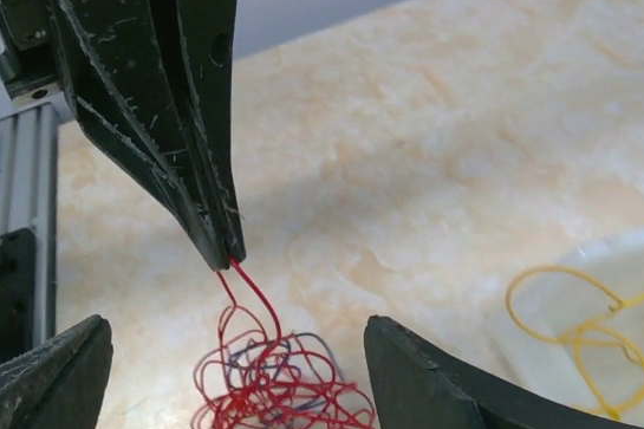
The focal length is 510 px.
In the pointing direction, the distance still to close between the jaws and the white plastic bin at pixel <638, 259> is 85 mm.
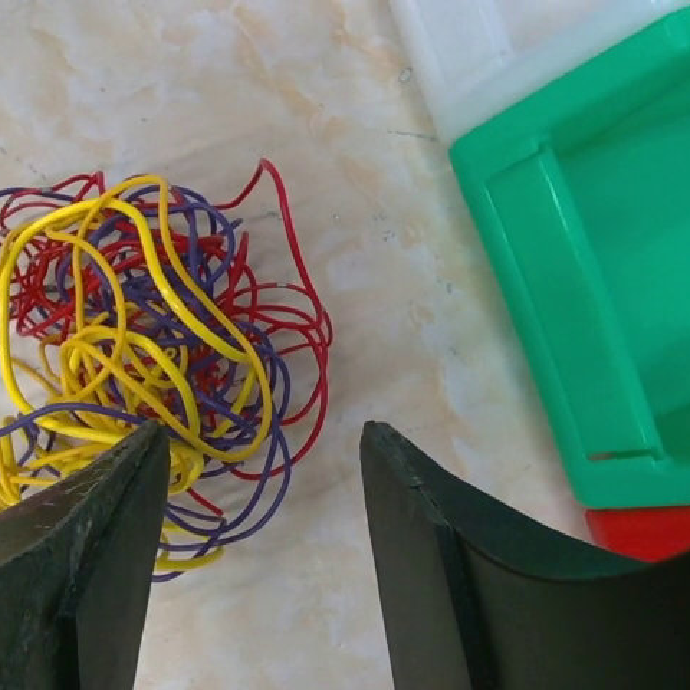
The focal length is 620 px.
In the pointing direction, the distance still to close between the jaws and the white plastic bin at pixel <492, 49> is 99 mm.
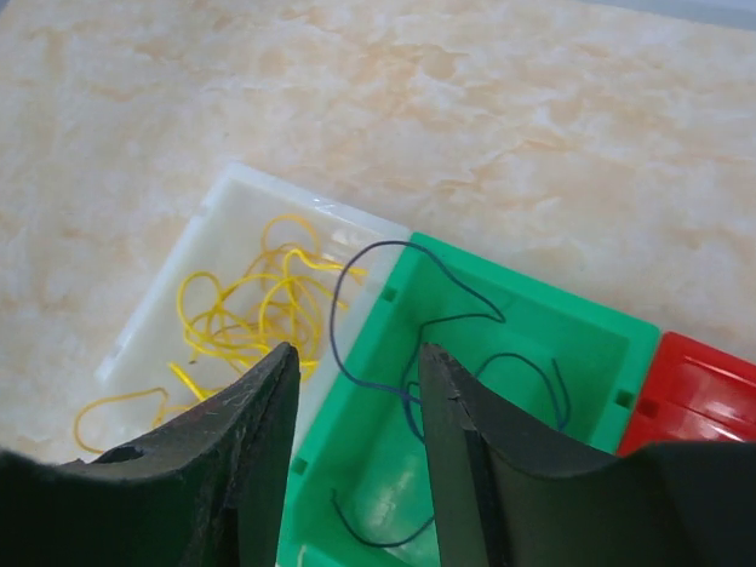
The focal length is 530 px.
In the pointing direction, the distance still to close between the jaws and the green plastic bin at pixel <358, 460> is 31 mm.
